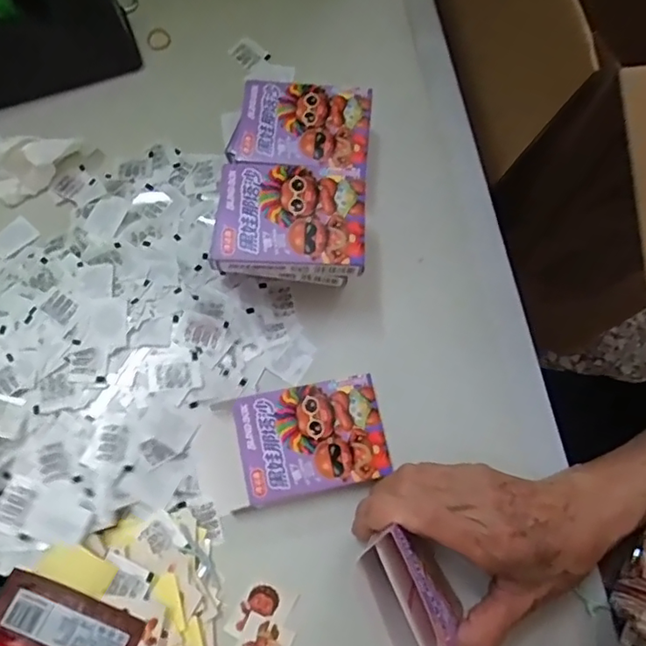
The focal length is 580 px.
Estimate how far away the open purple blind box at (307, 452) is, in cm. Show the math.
Endpoints: (200, 464), (382, 421)
True size: about 11.9 cm
Size in pixels = sqrt((382 - 200)^2 + (464 - 421)^2) = 187 px
Depth = focal length * true size / size in pixels = 580 * 11.9 / 187 = 36.9 cm
